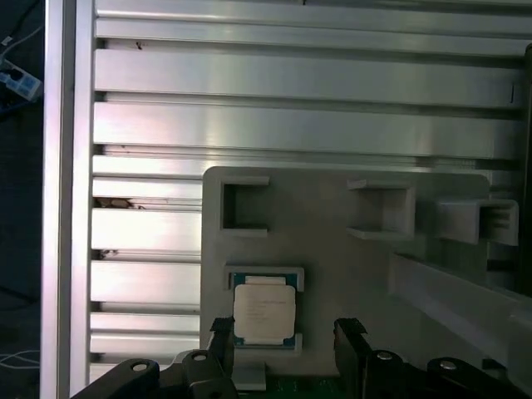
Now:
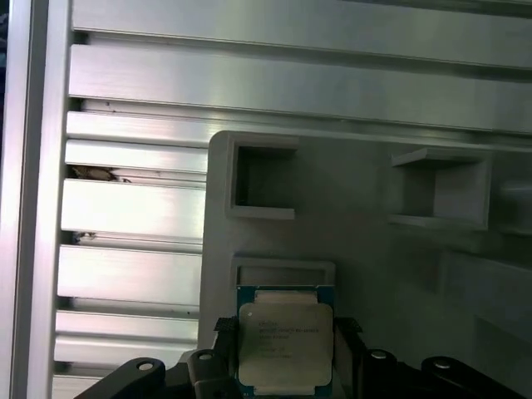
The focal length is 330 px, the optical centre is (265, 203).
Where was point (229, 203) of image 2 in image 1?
[219, 225]
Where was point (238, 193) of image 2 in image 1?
[226, 217]
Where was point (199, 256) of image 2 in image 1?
[199, 265]
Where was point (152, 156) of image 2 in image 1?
[160, 188]
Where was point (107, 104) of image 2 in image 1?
[123, 147]
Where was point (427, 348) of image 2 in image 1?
[385, 333]
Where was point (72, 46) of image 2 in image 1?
[95, 104]
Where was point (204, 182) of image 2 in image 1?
[201, 207]
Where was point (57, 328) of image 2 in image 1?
[92, 327]
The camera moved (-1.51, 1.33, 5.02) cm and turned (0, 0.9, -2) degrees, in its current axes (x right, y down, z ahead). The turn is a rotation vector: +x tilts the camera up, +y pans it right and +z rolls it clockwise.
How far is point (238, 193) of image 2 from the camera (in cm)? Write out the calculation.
Match in image 1: (226, 217)
Lens distortion: small
With the camera's turn undone = (226, 217) rotated by (0, -0.9, 2) degrees = (220, 216)
Parallax in y = 216 − 193 = 23 px
Pixels from centre = 216 − 203 = 13 px
Depth = (focal length × move down − pixels from centre × move ahead) ÷ parallax = (330 × 1.33 − 13 × 5.02) ÷ 23 = (438.9 − 65.26) ÷ 23 = 373.64 ÷ 23 = 16.2 cm
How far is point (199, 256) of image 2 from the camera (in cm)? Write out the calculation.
Match in image 1: (199, 265)
Lens distortion: small
With the camera's turn undone = (199, 265) rotated by (0, -0.9, 2) degrees = (191, 263)
Parallax in x = 191 − 199 = -8 px, too small to triangulate
Depth ≈ 19.3 cm
